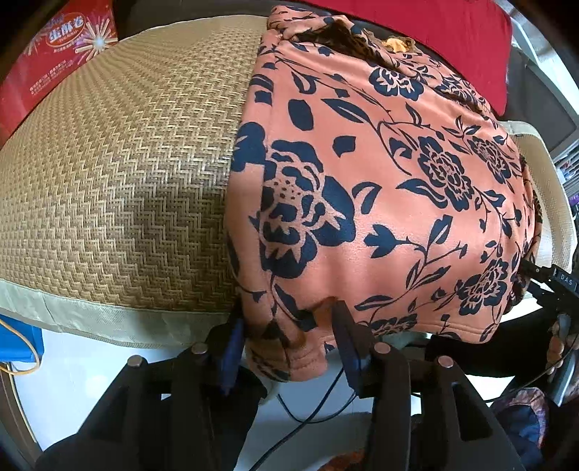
Measured from the camera, point x=373, y=202 is 10.7 cm away.
Measured from the camera, point x=400, y=359 is 6.4 cm away.
Measured from the camera, point x=412, y=286 is 11.9 cm away.
Measured from the camera, point x=305, y=353 is 11.0 cm away.
Measured from the camera, point x=218, y=382 is 6.0 cm away.
